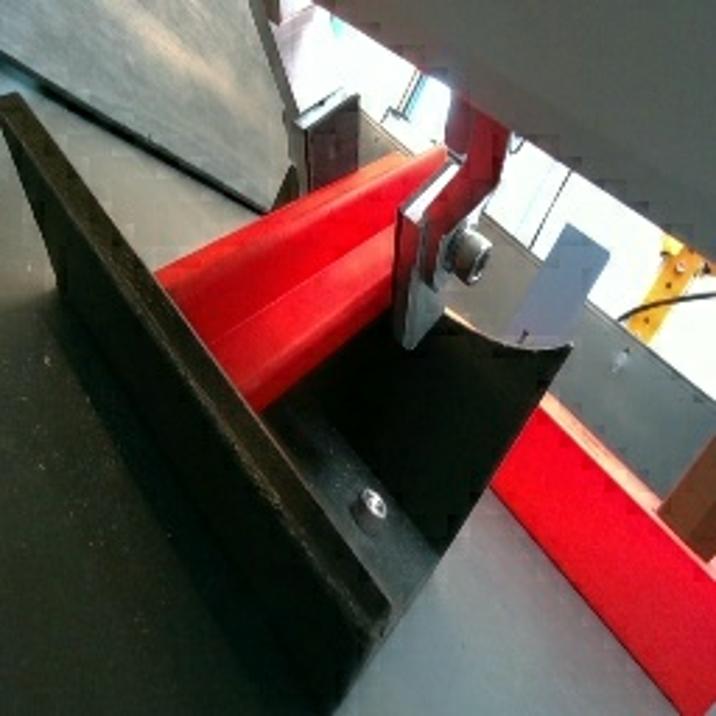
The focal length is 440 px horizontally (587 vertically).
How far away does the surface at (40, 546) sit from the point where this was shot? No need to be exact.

roughly 0.07 meters

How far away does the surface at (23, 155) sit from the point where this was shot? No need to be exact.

roughly 0.09 meters

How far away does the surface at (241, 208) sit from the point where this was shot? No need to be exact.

roughly 0.39 meters

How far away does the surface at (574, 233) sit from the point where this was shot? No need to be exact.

roughly 0.36 meters

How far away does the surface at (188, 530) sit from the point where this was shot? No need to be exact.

roughly 0.10 meters

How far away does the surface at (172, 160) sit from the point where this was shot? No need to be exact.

roughly 0.33 meters

